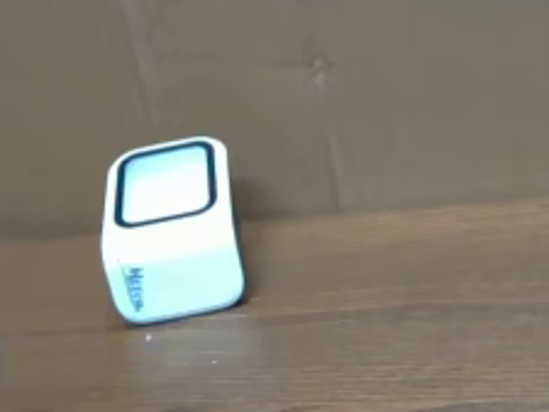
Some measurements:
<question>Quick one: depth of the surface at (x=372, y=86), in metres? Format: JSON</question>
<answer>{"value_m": 0.612}</answer>
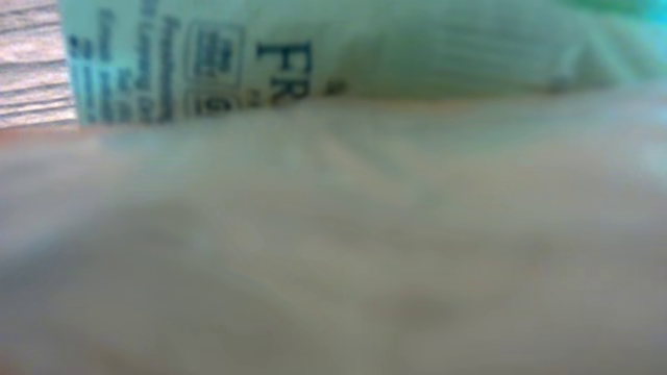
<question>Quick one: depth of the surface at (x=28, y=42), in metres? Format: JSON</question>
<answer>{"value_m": 0.120}</answer>
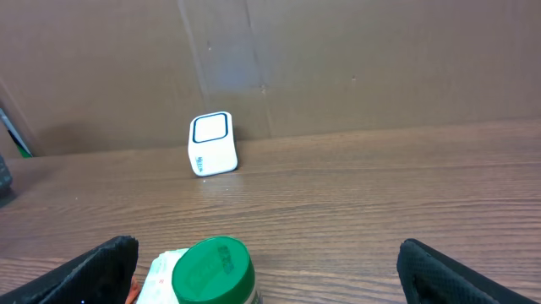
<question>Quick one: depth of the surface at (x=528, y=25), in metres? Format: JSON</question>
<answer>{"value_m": 0.463}</answer>
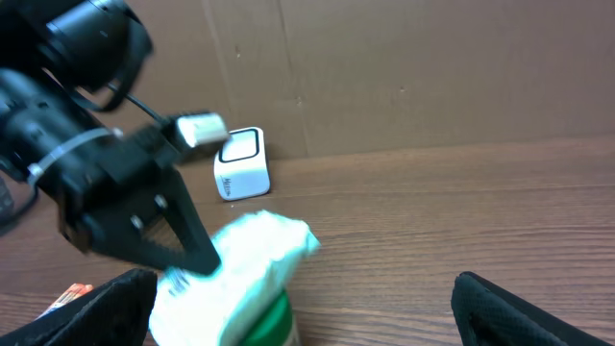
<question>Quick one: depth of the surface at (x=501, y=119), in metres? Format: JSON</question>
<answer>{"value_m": 0.549}</answer>
